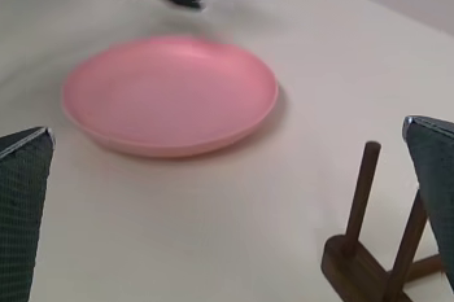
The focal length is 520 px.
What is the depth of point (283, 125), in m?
0.42
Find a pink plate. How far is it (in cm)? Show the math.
Location: (161, 96)
Edge pixels: (62, 97), (276, 97)
Apparent span = 276 - 62 = 214 px
True span ≈ 17.6 cm
Distance from the camera = focal length * true span / apparent span = 520 * 17.6 / 214 = 42.8 cm
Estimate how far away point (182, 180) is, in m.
0.36
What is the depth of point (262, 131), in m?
0.41
